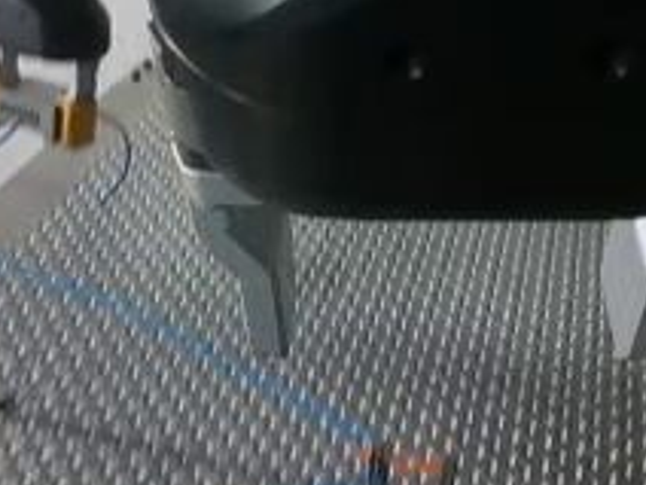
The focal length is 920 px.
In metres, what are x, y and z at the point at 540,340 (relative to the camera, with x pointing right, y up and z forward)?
(0.156, -0.070, 0.652)

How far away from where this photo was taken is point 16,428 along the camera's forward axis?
0.576 meters

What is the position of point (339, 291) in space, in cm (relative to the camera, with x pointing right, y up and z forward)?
(1.3, -3.7, 69.6)

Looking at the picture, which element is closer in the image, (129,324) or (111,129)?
(129,324)

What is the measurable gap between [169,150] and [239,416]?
35.5cm

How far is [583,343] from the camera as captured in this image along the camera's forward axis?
0.650 meters

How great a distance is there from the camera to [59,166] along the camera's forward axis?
33.21 inches

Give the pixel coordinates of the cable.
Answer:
(251, 376)

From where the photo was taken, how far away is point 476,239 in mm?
756

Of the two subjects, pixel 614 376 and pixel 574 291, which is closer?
pixel 614 376

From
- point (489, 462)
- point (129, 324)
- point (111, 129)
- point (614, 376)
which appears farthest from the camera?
point (111, 129)

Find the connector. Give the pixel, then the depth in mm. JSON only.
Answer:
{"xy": [38, 111], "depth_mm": 576}

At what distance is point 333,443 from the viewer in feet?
1.860

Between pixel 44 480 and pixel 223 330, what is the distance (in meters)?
0.164

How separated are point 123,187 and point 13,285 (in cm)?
15.3

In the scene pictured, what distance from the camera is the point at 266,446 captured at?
56.5 cm

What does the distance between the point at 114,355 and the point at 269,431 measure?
129 mm

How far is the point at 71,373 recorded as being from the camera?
619mm

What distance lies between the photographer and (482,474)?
54.7cm
